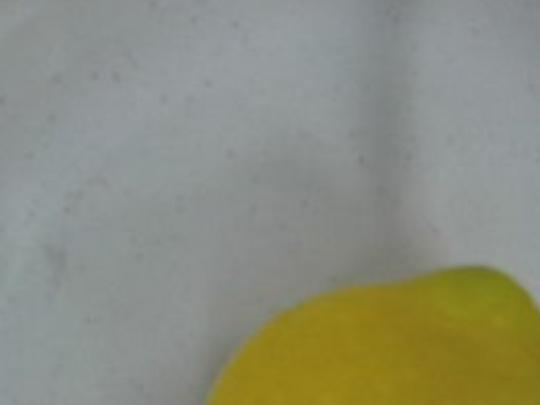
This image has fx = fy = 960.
Input: Is the spot at pixel 384,325 nearer the camera than the spot at pixel 419,62 is?
(a) Yes
(b) No
Output: a
Input: What is the depth value of the spot at pixel 350,268?
(a) 11.1 inches
(b) 6.3 inches
Output: b
Input: Estimate depth: the spot at pixel 321,369.
(a) 19.0 inches
(b) 5.1 inches
(c) 9.8 inches
Output: b
